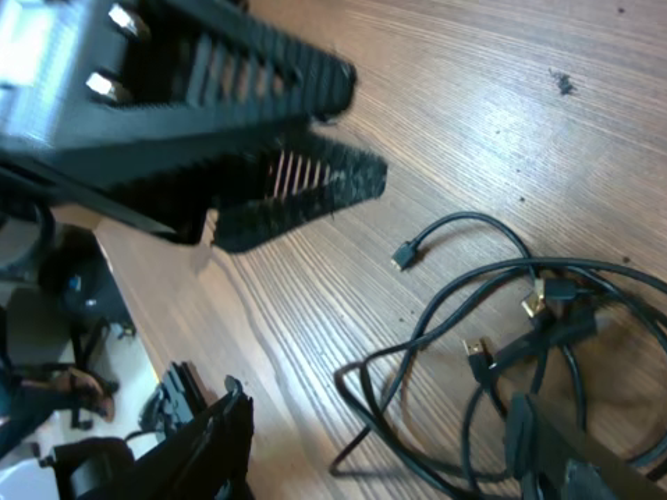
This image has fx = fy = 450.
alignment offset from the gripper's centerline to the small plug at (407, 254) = 17 mm to the right, 96 mm down
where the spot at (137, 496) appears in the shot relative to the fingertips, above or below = below
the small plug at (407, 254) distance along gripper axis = 283 mm
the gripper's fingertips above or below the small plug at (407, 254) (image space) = below
